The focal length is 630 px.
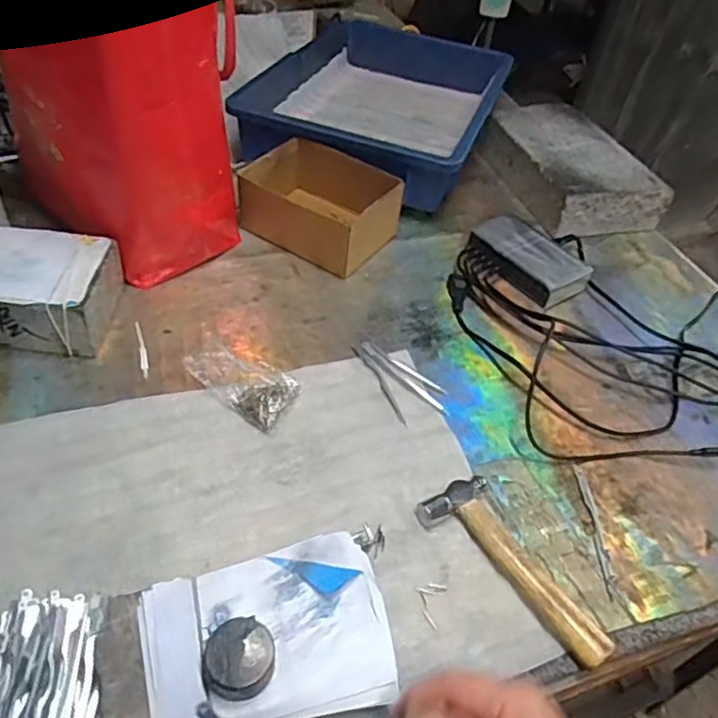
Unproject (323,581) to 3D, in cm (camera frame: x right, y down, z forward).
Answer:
(-2.2, 14.0, 39.4)

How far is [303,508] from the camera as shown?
1.564 feet

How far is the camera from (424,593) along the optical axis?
0.44 m

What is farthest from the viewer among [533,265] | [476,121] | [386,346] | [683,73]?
[683,73]

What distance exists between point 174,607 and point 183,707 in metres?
0.06

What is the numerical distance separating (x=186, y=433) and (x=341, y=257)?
9.80 inches

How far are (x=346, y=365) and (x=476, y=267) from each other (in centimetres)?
19.1

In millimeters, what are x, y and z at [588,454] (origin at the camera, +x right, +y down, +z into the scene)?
(197, 82, 540)

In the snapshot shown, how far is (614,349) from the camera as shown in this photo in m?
0.62

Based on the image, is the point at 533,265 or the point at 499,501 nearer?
the point at 499,501

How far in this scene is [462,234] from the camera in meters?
0.72

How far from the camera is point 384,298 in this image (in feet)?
2.14

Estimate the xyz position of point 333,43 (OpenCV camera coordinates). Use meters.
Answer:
(-0.038, -0.478, 0.950)

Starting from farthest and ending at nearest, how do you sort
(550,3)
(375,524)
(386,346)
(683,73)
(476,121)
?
(550,3) > (683,73) > (476,121) > (386,346) > (375,524)

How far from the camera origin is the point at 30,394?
1.715 feet

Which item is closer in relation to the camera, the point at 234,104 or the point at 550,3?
the point at 234,104

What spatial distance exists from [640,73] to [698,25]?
13.7 cm

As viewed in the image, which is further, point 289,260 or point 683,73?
point 683,73

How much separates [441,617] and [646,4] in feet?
4.67

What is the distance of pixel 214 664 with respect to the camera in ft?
1.12

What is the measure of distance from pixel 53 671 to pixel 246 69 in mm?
821

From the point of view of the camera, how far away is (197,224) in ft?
2.02

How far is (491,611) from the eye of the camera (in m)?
0.44
